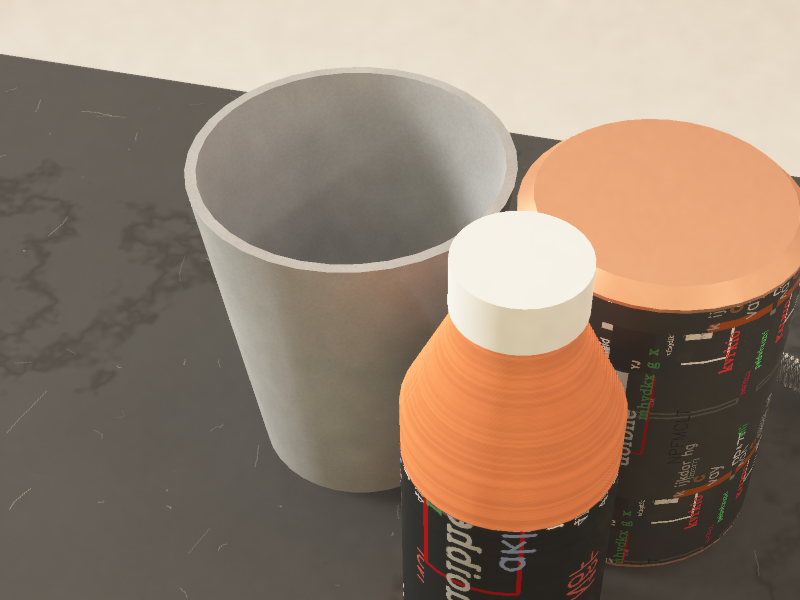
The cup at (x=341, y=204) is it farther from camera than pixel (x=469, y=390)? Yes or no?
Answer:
Yes
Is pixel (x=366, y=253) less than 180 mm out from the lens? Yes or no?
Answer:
No
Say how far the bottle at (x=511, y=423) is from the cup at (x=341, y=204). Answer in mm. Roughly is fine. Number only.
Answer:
154
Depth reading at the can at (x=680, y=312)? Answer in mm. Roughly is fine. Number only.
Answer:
311
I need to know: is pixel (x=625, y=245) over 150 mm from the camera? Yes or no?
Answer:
Yes
